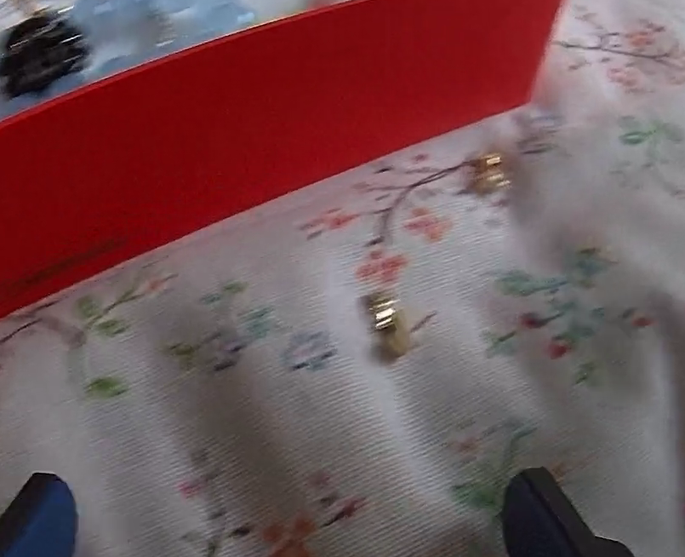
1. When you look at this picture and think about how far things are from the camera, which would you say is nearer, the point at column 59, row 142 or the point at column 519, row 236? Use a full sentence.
Comparing how far the point at column 59, row 142 and the point at column 519, row 236 are from the camera, the nearer is the point at column 59, row 142.
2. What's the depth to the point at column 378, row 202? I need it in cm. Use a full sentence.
The distance from the camera to the point at column 378, row 202 is 16.1 centimeters.
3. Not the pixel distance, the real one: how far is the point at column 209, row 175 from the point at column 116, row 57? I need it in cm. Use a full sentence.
Taking depth into account, the point at column 209, row 175 and the point at column 116, row 57 are 3.9 centimeters apart.
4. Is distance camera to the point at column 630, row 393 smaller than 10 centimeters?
no
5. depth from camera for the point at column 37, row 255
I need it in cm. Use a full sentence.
The distance from the camera to the point at column 37, row 255 comes out to 13.0 centimeters.
